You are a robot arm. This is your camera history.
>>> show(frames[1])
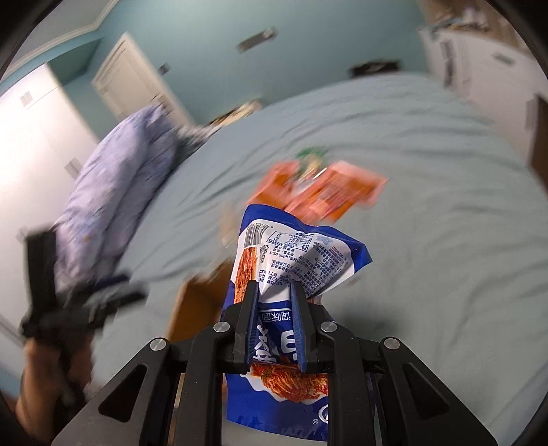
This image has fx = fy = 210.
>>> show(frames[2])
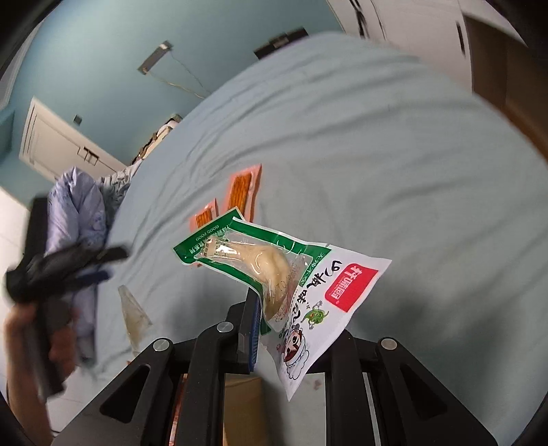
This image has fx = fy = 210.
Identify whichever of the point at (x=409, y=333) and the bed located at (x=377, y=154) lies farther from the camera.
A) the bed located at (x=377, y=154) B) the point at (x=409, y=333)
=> A) the bed located at (x=377, y=154)
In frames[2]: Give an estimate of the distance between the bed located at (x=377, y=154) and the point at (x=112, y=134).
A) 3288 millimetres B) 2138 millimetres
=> B) 2138 millimetres
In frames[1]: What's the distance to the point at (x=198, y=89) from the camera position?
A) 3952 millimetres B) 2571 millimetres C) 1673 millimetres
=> C) 1673 millimetres
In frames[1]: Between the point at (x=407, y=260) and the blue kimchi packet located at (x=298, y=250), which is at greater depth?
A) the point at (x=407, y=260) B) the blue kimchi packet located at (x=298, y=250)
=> A) the point at (x=407, y=260)
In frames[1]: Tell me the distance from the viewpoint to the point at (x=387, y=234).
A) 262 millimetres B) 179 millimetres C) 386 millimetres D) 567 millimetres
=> A) 262 millimetres
